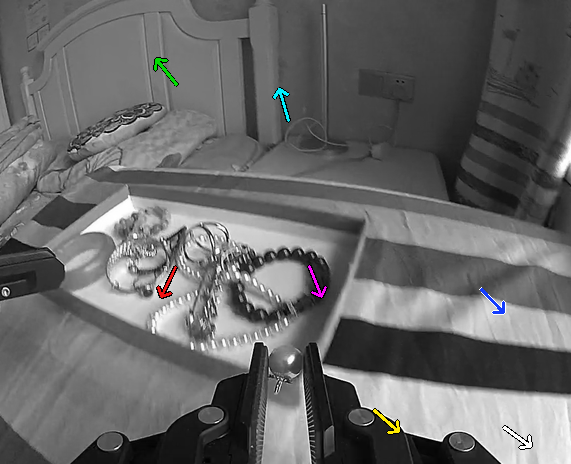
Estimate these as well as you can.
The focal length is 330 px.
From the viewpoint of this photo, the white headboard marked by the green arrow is 106 cm away.
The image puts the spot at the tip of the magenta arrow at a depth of 23 cm.
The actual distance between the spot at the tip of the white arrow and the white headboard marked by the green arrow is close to 139 cm.
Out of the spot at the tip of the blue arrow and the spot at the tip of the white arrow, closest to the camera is the spot at the tip of the white arrow.
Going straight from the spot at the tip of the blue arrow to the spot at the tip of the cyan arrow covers 101 cm.
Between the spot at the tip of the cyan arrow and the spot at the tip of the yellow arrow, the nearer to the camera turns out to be the spot at the tip of the yellow arrow.
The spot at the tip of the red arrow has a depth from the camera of 25 cm.
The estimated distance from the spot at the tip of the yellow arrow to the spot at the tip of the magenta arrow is 16 cm.
